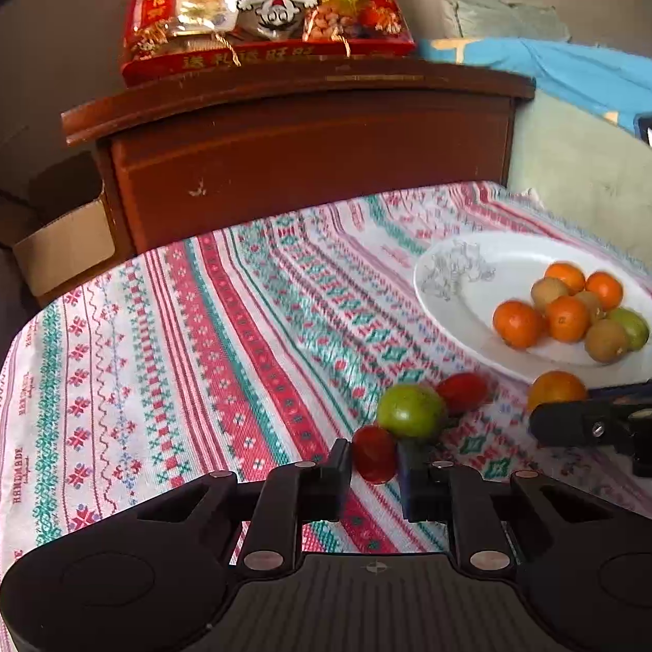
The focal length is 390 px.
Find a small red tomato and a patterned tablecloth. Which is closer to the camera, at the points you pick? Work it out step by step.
Small red tomato: at (373, 453), depth ≈ 15.4 cm
Patterned tablecloth: at (170, 334), depth ≈ 23.8 cm
Depths: 15.4 < 23.8
Answer: small red tomato
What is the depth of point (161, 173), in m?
0.241
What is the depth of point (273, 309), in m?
0.256
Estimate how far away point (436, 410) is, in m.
0.171
